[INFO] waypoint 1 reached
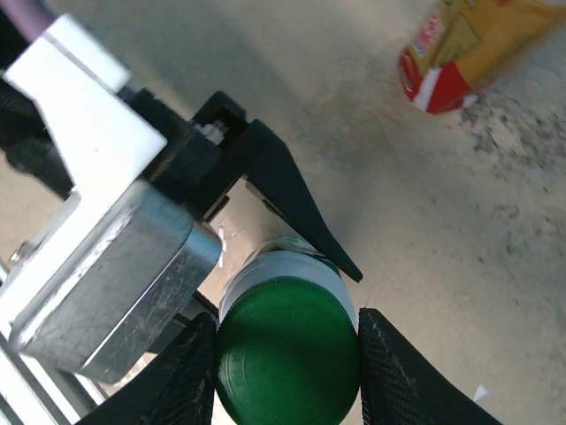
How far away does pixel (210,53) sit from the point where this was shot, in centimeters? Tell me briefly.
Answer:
The camera is 30.3 centimetres from pixel (210,53).
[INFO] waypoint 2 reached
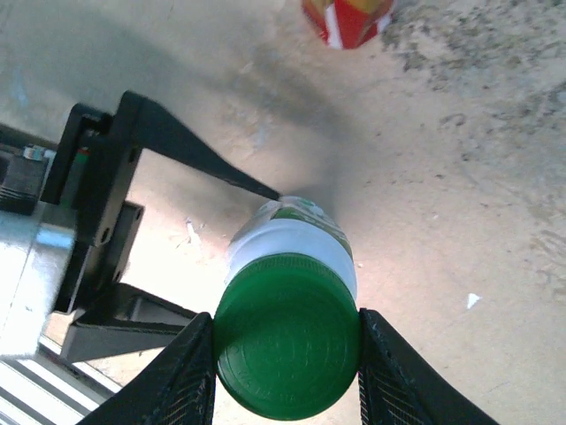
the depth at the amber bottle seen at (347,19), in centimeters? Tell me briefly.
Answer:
Roughly 24.1 centimetres.
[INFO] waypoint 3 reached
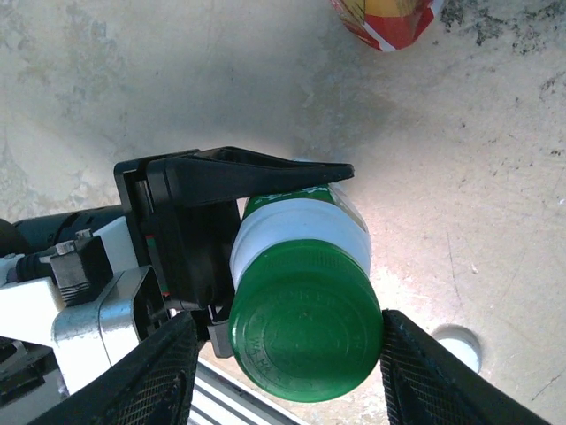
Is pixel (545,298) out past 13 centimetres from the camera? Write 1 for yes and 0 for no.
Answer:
1
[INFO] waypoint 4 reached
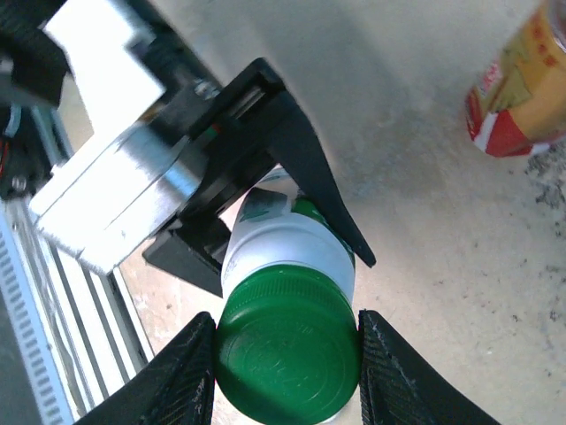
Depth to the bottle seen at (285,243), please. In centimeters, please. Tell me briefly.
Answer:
Estimated at 11.2 centimetres.
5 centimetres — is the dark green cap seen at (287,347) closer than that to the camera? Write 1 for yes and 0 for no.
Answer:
0
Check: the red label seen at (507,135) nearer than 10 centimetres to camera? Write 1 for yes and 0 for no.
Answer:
0
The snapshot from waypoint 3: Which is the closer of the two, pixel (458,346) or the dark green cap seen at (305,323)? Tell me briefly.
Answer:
It's the dark green cap seen at (305,323).
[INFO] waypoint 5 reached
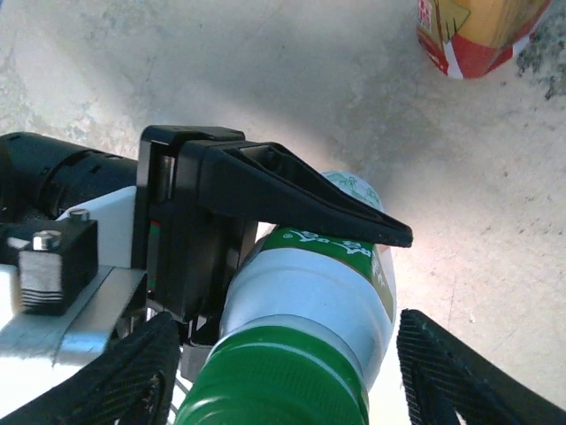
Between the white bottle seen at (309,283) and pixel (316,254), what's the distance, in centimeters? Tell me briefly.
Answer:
Best guess: 1.3 centimetres.
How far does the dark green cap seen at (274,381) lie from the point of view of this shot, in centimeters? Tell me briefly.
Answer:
6.5 centimetres or so.
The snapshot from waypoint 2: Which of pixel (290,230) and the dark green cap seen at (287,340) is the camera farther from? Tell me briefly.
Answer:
Pixel (290,230) is more distant.
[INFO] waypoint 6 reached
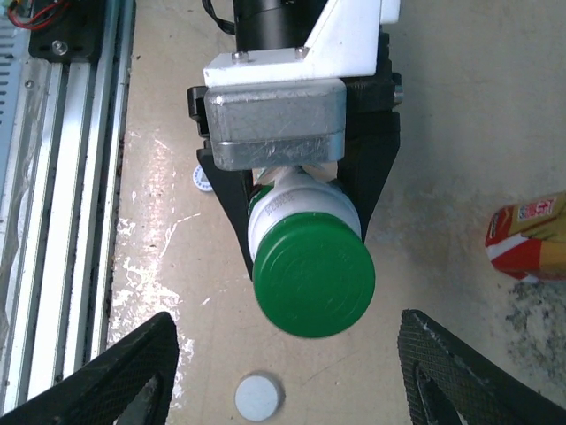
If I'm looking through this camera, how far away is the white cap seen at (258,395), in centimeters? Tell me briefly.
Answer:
I'd say 30.1 centimetres.
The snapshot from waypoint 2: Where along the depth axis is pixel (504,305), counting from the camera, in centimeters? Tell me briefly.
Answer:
Maybe 28.8 centimetres.
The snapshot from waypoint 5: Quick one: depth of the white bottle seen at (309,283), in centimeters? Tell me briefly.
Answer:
9.7 centimetres.
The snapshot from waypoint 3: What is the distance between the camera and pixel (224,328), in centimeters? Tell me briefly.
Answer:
16.0 centimetres, roughly.
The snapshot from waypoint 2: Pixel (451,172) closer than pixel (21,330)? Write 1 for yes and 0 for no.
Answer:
0
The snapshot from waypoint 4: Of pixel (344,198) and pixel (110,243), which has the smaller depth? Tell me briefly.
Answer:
Pixel (110,243) is nearer.
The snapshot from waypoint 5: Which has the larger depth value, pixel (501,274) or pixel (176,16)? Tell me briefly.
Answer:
Pixel (176,16) is more distant.
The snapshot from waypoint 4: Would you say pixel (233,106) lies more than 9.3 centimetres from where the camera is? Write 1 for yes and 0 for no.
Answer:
1
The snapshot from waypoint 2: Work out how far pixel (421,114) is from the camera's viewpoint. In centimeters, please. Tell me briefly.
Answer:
It's 28.9 centimetres away.
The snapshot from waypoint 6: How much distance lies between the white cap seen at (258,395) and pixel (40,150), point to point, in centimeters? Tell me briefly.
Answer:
About 32.0 centimetres.
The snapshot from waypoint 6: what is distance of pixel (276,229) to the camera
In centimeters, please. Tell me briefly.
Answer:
It's 11.4 centimetres away.
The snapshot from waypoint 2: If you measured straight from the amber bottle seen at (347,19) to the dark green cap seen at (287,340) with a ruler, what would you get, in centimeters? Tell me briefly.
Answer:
Roughly 23.0 centimetres.
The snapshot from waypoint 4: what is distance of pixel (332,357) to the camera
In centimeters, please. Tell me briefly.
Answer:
About 8.6 centimetres.
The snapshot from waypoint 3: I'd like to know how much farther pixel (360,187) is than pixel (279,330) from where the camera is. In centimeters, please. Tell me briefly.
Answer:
20.9 centimetres.
